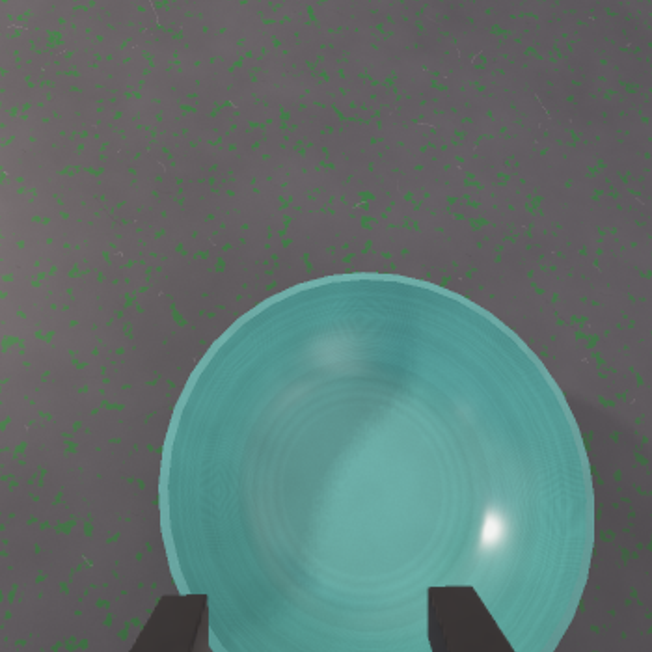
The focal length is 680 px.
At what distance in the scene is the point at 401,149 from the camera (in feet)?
1.09

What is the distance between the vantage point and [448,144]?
338 mm

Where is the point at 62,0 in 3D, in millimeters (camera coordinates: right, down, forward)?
(-137, -170, 337)

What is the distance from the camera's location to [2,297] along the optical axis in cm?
28.3

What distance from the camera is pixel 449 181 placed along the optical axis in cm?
33.1

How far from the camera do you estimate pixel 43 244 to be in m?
0.29

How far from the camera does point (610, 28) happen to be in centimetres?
38.1

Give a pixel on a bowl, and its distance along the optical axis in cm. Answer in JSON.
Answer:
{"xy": [371, 496], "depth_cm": 27.3}

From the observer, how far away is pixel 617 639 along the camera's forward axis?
271 mm

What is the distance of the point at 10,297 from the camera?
0.930ft

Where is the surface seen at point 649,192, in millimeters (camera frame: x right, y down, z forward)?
(167, -69, 344)

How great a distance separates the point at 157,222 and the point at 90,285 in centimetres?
4.1
